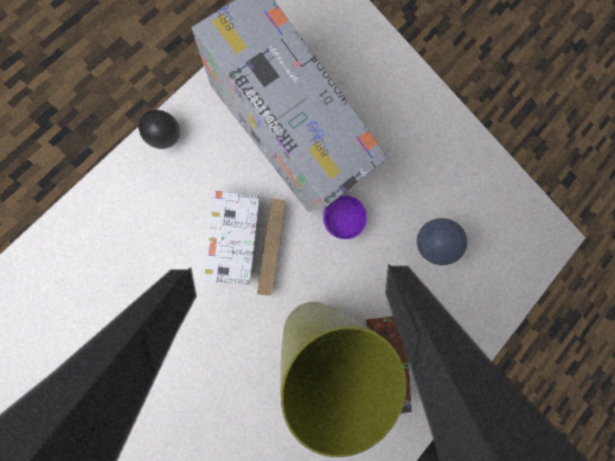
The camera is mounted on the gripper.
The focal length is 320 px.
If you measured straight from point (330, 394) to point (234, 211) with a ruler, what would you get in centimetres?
20.6 cm
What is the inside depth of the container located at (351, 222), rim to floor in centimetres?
1.6 cm
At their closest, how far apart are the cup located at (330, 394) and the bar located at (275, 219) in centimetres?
3.1 cm
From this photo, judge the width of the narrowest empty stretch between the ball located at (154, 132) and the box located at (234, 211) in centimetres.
6.6 cm
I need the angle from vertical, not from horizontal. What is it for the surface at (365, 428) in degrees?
3 deg
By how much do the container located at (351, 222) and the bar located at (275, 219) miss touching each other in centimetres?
4.6 cm
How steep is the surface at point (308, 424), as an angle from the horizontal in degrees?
86 deg
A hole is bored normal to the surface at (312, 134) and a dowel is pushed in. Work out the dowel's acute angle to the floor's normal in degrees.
0 deg
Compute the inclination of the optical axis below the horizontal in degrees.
81 deg
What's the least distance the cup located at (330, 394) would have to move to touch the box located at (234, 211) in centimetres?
5.7 cm
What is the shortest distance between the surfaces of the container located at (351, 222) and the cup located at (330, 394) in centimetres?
7.5 cm
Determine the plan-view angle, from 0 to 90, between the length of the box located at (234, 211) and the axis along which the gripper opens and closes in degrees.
83 deg
